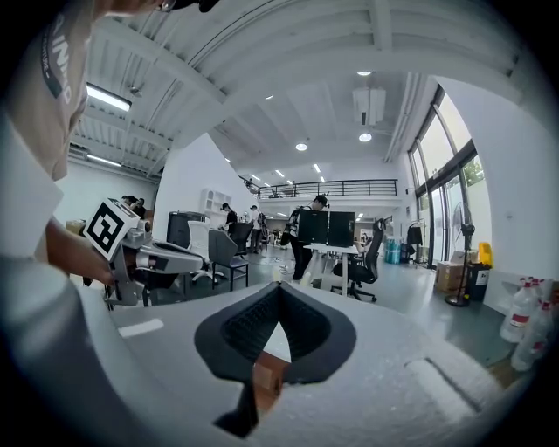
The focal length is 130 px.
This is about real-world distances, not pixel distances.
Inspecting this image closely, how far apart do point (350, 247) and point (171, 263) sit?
176.2 cm

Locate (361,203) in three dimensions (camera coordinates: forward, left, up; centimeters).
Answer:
(530.2, -364.3, 70.8)

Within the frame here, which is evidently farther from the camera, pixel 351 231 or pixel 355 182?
pixel 355 182

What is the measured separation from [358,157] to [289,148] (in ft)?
11.907

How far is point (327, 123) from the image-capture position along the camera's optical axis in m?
4.733

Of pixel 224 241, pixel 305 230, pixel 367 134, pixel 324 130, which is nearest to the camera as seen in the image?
pixel 224 241

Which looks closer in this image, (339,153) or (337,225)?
(337,225)

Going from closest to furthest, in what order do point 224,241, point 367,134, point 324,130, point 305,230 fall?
1. point 224,241
2. point 305,230
3. point 367,134
4. point 324,130

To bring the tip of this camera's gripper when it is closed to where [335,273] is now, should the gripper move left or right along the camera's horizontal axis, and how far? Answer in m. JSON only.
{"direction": "right", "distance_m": 0.746}

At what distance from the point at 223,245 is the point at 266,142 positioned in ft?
22.515

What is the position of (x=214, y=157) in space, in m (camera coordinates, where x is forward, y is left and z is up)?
(3.560, 1.971, 1.893)

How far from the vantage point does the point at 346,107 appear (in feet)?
12.164

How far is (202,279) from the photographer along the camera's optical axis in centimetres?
171.4

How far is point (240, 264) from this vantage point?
1.526 m

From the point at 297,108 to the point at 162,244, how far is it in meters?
6.041

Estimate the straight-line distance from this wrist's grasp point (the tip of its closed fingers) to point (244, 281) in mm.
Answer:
2133

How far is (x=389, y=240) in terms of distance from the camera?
386.3cm

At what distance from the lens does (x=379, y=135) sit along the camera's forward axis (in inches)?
171.36

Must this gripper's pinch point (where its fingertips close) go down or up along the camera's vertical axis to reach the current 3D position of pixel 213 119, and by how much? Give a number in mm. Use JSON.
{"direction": "up", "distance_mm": 1479}

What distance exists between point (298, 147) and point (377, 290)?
600.3 cm

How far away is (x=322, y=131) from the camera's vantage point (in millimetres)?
5228

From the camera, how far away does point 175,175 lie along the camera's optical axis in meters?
2.471

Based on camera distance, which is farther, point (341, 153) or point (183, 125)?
point (341, 153)

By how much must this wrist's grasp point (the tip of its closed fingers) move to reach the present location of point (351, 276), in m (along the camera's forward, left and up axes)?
(1.333, -0.901, -0.648)

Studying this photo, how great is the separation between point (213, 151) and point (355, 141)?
628.6cm

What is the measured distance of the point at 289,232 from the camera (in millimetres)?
2237

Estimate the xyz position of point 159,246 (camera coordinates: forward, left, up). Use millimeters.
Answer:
(179, 207, -47)
